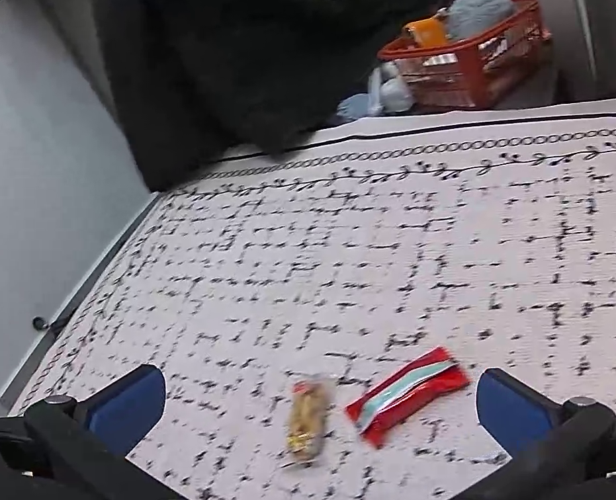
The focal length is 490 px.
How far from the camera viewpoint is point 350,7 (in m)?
0.561

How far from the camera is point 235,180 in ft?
1.850

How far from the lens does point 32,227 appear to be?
4.323 feet

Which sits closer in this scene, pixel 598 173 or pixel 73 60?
pixel 598 173

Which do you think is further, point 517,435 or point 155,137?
point 155,137

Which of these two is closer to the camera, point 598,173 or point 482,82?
point 598,173

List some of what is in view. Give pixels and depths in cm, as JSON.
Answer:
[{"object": "gold snack", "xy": [308, 418], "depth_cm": 28.2}]

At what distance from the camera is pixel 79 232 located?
57.14 inches

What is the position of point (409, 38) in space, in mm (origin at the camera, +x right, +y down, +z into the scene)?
(117, -246, 528)

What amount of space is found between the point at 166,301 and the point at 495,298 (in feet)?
1.008

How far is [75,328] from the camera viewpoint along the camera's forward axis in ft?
1.665

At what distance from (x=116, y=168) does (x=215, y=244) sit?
1.228 meters

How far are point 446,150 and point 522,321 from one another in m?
0.201

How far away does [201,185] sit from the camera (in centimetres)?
59.4

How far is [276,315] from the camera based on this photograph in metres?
0.380

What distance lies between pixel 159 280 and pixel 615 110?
1.527ft

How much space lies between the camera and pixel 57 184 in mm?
1385

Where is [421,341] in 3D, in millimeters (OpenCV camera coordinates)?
(71, 58, 302)
